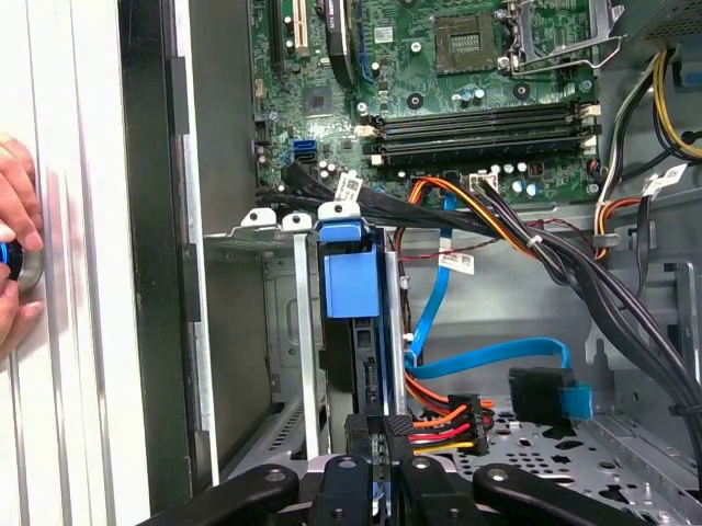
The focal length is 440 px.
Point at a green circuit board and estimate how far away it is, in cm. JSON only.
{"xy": [305, 106], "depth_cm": 32.4}
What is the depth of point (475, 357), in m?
0.22
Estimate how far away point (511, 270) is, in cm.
32.7
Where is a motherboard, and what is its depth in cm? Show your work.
Position in the image: (391, 92)
Endpoints: (255, 101), (596, 101)
Apparent size = 596 - 255 = 341 px
Physical size ≈ 24.2 cm
Distance from the camera = focal length × physical size / apparent size = 440 × 24.2 / 341 = 31.2 cm
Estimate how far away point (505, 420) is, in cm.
30.3
